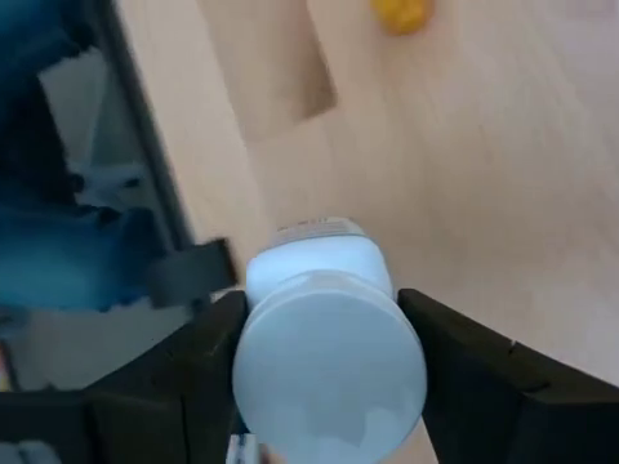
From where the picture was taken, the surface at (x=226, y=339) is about 3.1 in away.
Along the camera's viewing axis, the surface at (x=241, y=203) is 7.7 in out.
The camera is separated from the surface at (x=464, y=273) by 6.6 in.
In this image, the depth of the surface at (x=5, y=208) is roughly 18.7 in.
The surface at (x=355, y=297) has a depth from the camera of 3.1 in.
